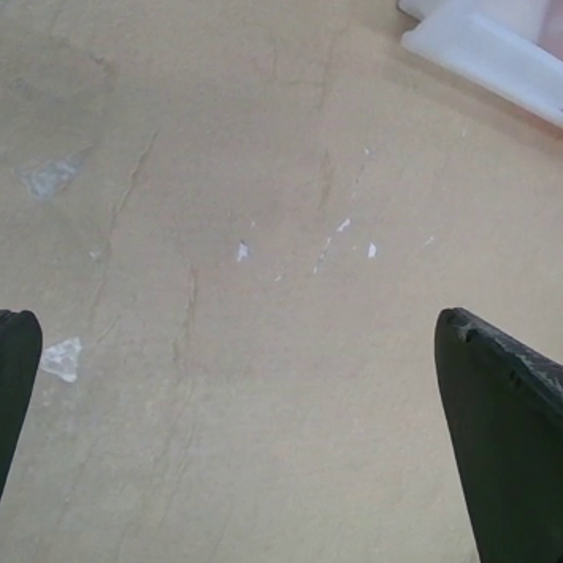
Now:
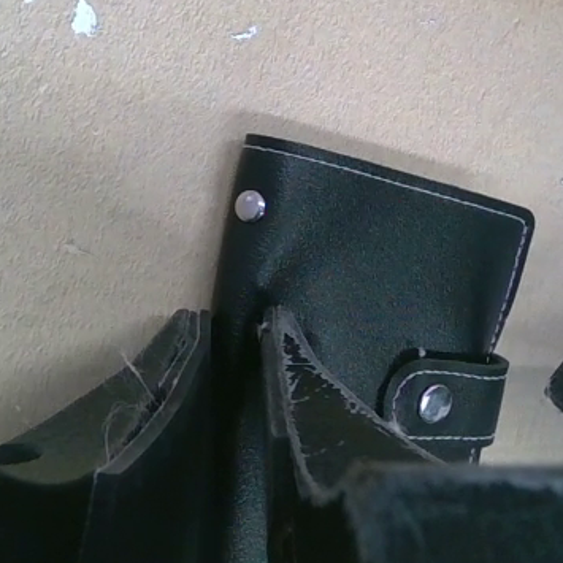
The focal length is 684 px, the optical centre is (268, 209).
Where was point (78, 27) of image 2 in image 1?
[370, 255]
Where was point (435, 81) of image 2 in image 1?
[506, 241]
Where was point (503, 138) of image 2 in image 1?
[537, 260]
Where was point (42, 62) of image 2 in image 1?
[359, 271]
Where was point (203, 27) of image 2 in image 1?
[413, 242]
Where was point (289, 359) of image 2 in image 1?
on the gripper
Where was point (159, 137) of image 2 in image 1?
[398, 292]
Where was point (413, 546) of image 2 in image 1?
on the gripper
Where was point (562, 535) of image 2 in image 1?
on the gripper
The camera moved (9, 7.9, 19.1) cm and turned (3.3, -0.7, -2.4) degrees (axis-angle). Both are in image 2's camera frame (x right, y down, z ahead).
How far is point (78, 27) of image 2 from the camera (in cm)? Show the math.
In image 1: (370, 255)
Lens distortion: small
With the camera's turn undone = (370, 255) rotated by (-3.3, 0.7, 2.4) degrees = (376, 299)
Parallax in x = 376 - 78 = 298 px
Pixels from centre = 376 - 268 = 108 px
Depth = (focal length × move right - pixels from centre × move ahead) / parallax = (684 × 9 - 108 × 19.1) / 298 = (6156 - 2062.8) / 298 = 4093.2 / 298 = 13.7 cm
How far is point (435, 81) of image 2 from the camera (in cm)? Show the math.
In image 1: (506, 241)
Lens distortion: small
With the camera's turn undone = (506, 241) rotated by (-3.3, 0.7, 2.4) degrees = (514, 291)
Parallax in y = 291 - 81 = 210 px
Pixels from centre = 291 - 209 = 82 px
Depth = (focal length × move down - pixels from centre × move ahead) / parallax = (684 × 7.9 - 82 × 19.1) / 210 = (5403.6 - 1566.2) / 210 = 3837.4 / 210 = 18.3 cm
